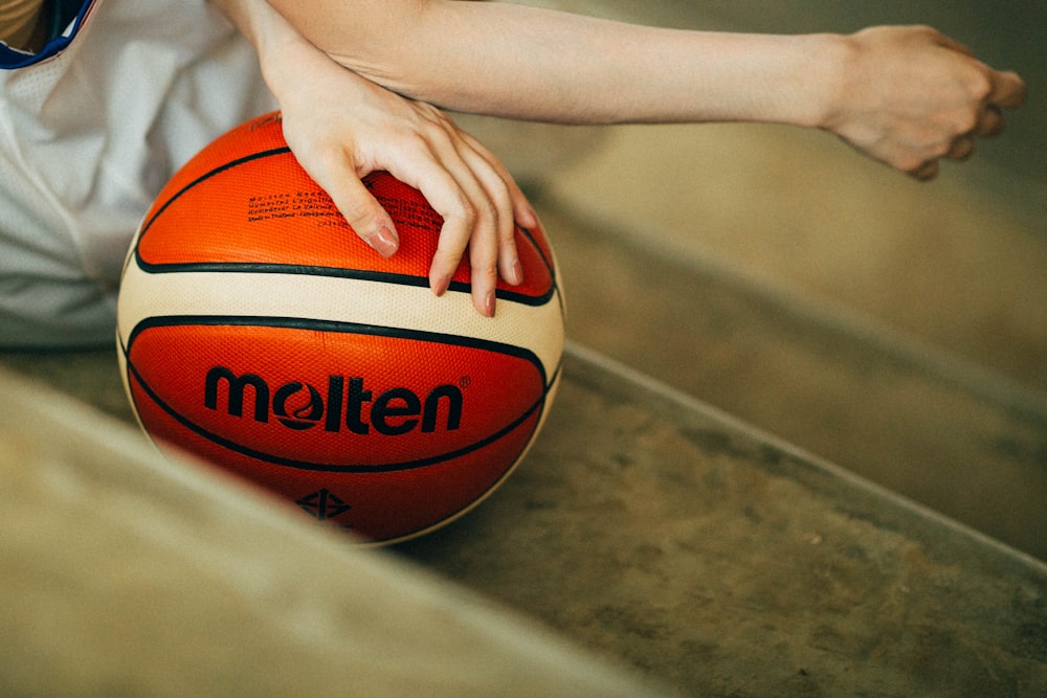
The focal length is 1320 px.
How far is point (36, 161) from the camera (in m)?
0.794
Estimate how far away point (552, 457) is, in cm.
90.6
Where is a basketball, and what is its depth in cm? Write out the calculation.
Pixel: (328, 343)
Opposite edges: (133, 243), (529, 447)
Size in the image = sqrt((529 - 133)^2 + (447 - 243)^2) = 445 px
True size ≈ 23.9 cm
Distance = focal length * true size / size in the image = 1320 * 23.9 / 445 = 70.9 cm
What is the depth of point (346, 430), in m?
0.701
